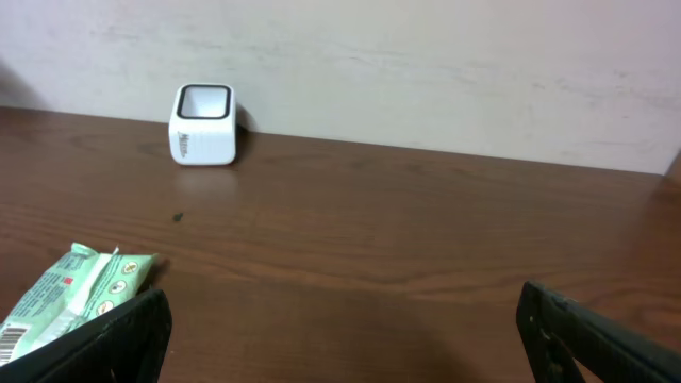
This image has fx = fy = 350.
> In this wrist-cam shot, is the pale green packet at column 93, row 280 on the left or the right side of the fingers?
Left.
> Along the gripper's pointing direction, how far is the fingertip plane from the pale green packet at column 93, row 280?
0.141 meters.
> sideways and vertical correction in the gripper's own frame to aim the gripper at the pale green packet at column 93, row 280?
Left by 0.192 meters and down by 0.104 meters.
